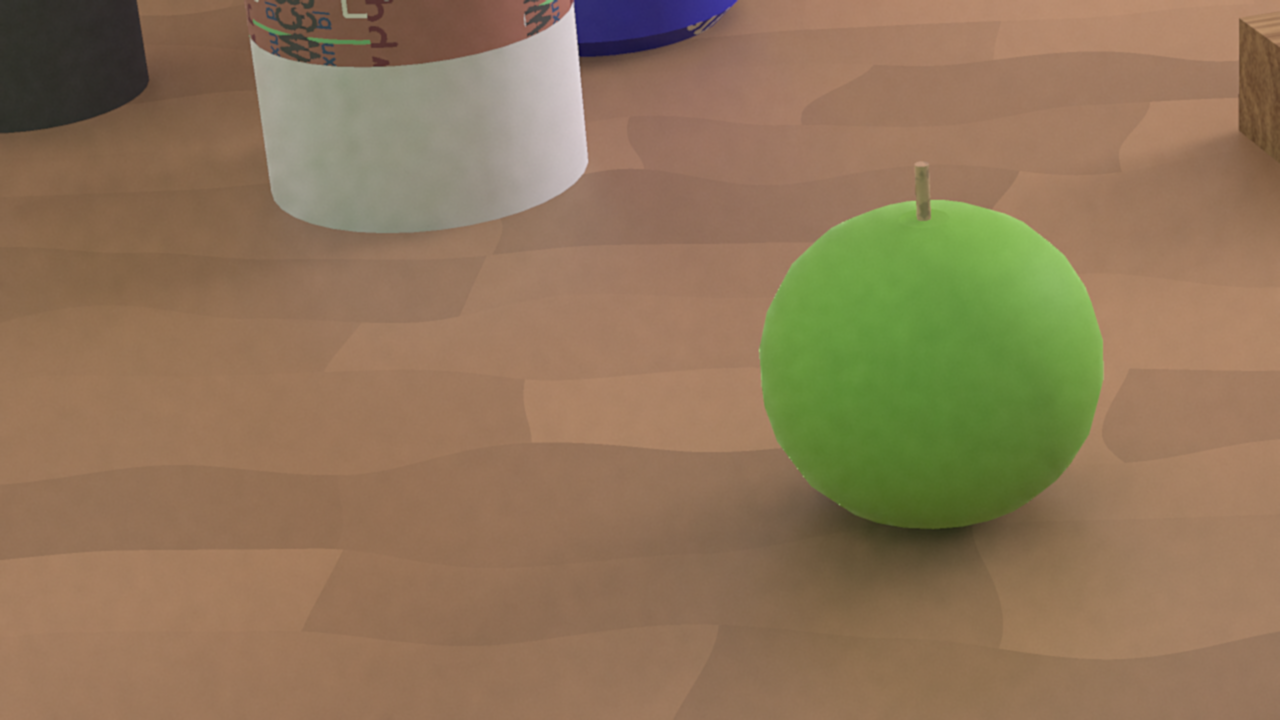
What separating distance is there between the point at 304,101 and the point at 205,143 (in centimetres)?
7.7

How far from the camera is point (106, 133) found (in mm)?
775

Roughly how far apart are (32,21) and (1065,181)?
0.868 feet

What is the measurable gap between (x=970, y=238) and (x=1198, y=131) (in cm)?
20.5

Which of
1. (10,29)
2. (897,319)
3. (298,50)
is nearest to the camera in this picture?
(897,319)

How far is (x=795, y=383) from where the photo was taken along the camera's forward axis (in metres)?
0.53

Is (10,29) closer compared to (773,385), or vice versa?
(773,385)

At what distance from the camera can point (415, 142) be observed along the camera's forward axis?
2.257 feet

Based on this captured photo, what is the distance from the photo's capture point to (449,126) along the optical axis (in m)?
0.69

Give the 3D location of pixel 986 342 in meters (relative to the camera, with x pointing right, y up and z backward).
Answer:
(0.058, 0.003, -0.515)

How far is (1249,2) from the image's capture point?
796 millimetres

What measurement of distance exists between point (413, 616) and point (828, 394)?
0.08 meters

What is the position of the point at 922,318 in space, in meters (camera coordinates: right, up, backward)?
(0.048, 0.007, -0.516)

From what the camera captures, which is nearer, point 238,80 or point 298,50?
point 298,50

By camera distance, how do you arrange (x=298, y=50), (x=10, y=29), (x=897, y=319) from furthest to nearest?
1. (x=10, y=29)
2. (x=298, y=50)
3. (x=897, y=319)

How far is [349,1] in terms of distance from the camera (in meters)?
0.68

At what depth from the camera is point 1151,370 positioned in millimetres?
600

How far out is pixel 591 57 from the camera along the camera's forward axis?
2.619 feet

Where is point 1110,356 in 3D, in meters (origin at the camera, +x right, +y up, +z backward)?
(0.093, 0.001, -0.607)

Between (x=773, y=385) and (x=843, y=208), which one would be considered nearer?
(x=773, y=385)

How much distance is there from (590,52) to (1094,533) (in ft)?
0.96

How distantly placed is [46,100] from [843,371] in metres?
0.33

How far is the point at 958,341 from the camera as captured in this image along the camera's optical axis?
515 mm
